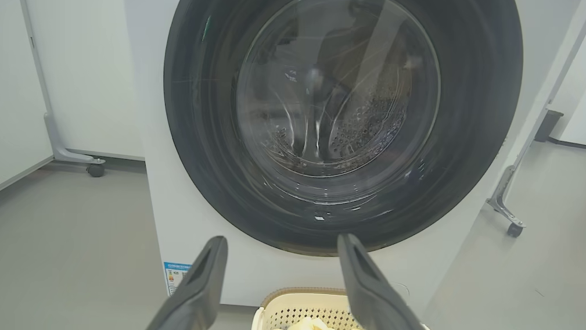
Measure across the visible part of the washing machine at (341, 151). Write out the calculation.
Actual size ≈ 50.6 cm
Endpoints: (145, 151), (498, 151)
Size in the image = 498 − 145 = 353 px
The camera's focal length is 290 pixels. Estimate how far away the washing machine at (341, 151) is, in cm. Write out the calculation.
Depth = focal length × actual size / size in the image = 290 × 50.6 / 353 = 41.6 cm
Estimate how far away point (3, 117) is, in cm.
83.5
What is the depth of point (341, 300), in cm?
53.9
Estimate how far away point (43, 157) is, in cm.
101.8
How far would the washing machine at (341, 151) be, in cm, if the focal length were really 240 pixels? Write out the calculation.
Depth = focal length × actual size / size in the image = 240 × 50.6 / 353 = 34.4 cm
